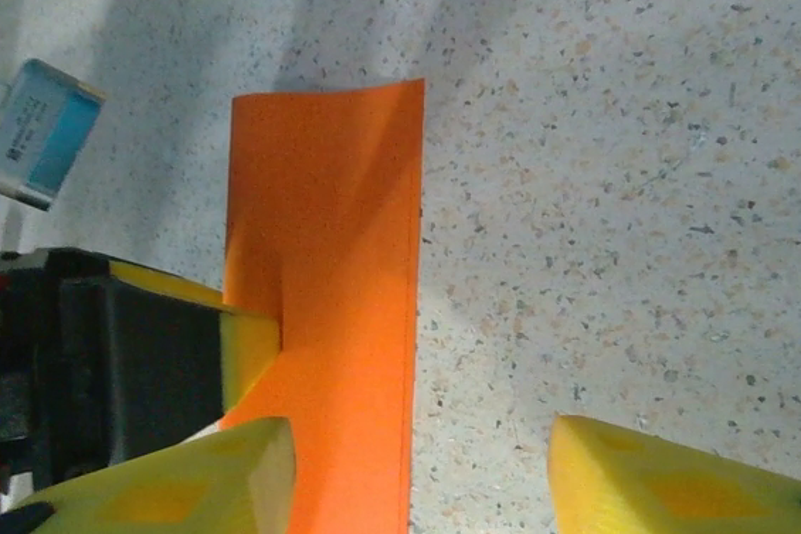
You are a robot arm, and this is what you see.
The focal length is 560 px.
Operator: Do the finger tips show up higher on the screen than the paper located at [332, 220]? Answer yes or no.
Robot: No.
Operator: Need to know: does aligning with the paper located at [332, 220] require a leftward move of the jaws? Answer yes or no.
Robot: Yes.
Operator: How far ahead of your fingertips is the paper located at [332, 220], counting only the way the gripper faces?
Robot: 12.9 cm.
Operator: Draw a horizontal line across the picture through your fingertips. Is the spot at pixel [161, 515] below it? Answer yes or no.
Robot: Yes.
